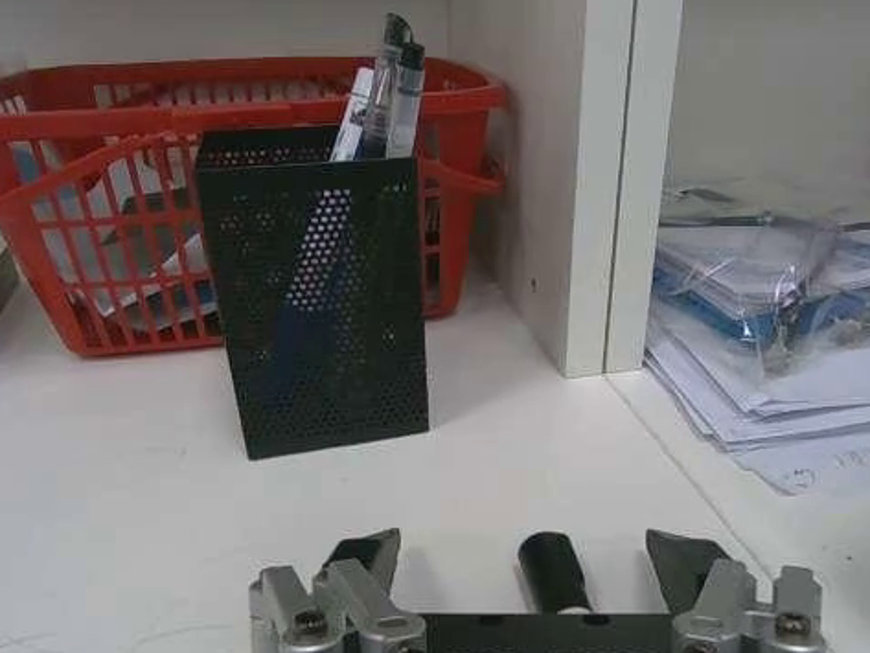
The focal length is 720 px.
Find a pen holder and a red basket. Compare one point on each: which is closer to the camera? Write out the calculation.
Pen holder: pixel (311, 241), depth: about 24.0 cm
Red basket: pixel (76, 155), depth: about 28.5 cm
Compare the depths: 24.0 < 28.5
Closer to the camera: pen holder
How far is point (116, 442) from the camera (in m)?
0.285
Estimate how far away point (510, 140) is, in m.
0.358
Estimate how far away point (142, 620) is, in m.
0.205
